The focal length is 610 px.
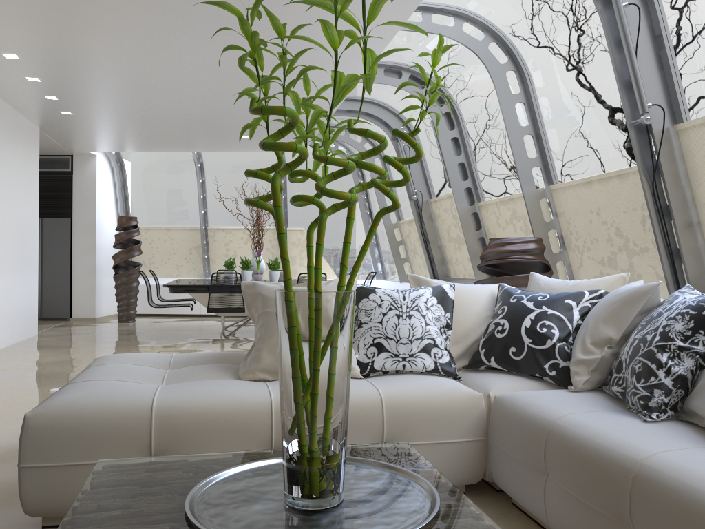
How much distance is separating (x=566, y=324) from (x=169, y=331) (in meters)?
7.32

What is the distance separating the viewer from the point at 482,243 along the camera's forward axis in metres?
7.15

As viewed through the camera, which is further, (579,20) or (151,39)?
(151,39)

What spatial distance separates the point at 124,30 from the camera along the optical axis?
497 centimetres

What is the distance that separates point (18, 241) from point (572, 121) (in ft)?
21.9

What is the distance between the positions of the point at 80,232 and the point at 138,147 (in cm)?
201

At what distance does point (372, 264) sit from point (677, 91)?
8.10 metres

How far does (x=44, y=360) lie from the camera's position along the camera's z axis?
6.30 metres

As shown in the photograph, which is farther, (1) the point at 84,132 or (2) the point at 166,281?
(2) the point at 166,281

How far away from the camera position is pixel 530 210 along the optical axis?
5.51 m

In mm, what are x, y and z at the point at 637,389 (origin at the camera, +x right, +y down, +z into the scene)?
(995, 436, 2128)

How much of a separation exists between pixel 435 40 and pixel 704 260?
131 inches

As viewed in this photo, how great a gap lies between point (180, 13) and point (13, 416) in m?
3.10

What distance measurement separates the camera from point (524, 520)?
7.92ft

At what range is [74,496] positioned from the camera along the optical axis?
2.26 metres

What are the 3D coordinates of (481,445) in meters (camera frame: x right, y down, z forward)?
(0.55, 0.78, 2.62)

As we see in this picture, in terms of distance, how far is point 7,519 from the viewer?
239cm

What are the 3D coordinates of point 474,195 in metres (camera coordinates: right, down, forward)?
(1.41, -0.79, 7.04)

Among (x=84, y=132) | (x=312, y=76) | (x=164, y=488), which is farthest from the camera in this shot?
(x=84, y=132)

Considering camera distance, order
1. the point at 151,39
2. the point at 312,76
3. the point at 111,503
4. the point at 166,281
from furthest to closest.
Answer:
the point at 166,281 > the point at 312,76 > the point at 151,39 > the point at 111,503

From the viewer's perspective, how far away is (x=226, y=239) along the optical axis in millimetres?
11856

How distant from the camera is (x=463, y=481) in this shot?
262 centimetres

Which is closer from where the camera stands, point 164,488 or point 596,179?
point 164,488
